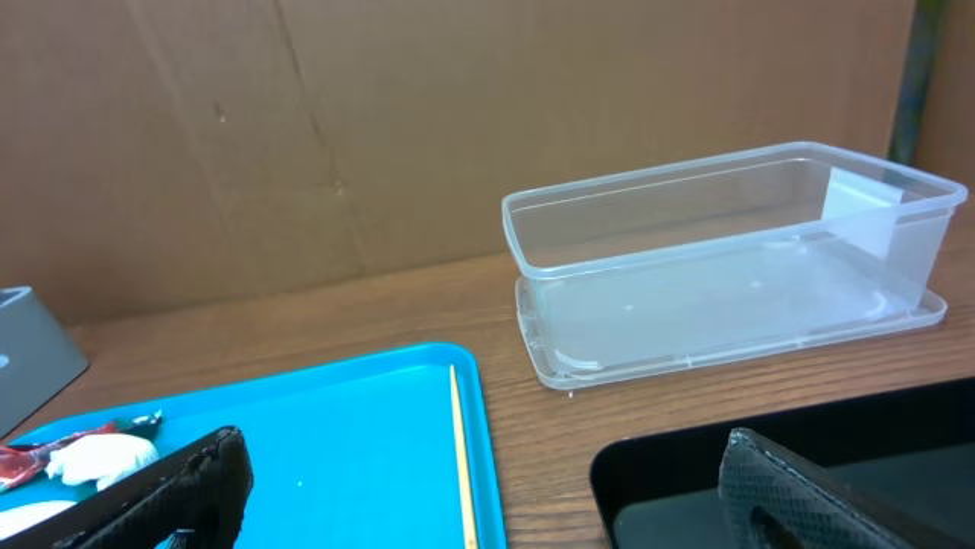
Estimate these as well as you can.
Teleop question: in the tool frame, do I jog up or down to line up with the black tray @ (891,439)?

The gripper should go down.

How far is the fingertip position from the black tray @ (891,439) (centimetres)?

30.1 cm, roughly.

